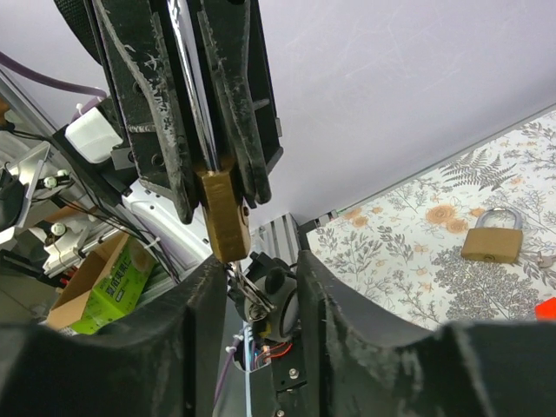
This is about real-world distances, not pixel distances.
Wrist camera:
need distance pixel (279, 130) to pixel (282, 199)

around 66.1 cm

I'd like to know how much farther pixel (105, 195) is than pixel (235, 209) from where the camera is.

around 38.7 cm

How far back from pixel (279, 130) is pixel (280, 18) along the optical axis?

around 46.9 cm

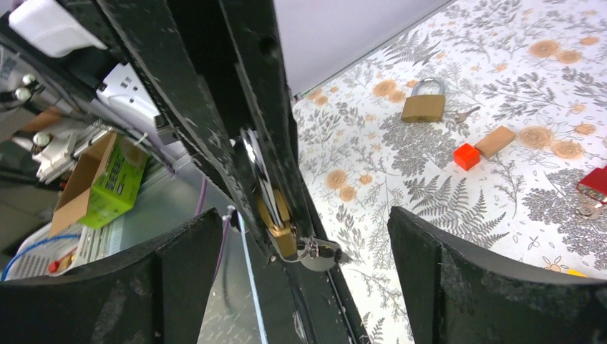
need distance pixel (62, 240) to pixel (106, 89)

around 94.0 cm

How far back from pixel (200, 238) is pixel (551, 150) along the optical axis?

around 29.7 cm

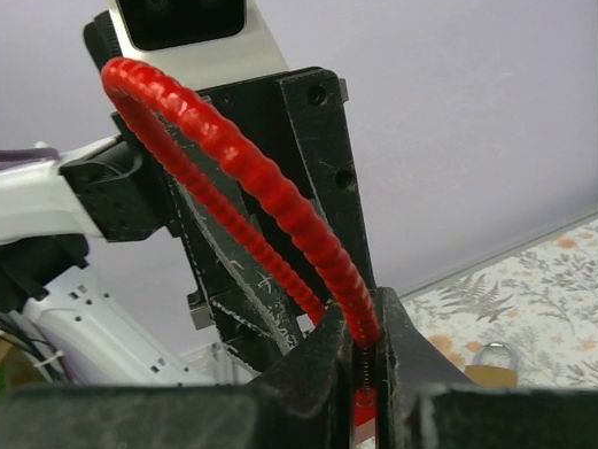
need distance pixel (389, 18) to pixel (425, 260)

around 41.3 cm

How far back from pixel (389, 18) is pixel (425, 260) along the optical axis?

around 17.7 cm

